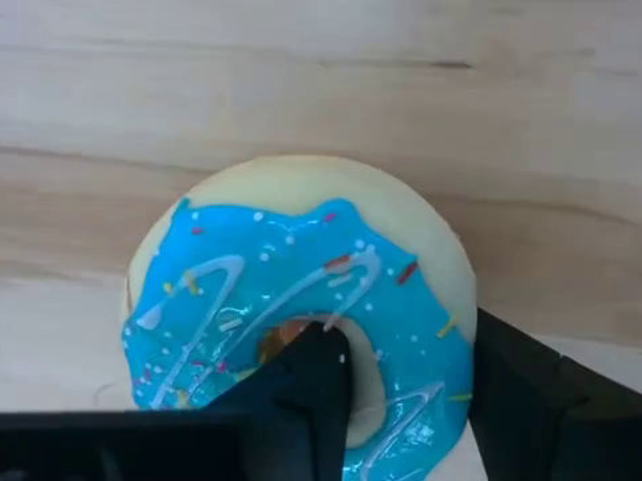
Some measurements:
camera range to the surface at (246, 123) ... 11.4 centimetres
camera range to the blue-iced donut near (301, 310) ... 8.6 centimetres
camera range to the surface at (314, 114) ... 10.9 centimetres
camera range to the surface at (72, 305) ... 14.5 centimetres
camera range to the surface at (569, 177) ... 10.0 centimetres
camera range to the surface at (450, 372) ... 8.4 centimetres
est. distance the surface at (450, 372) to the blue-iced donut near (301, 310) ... 3.2 centimetres
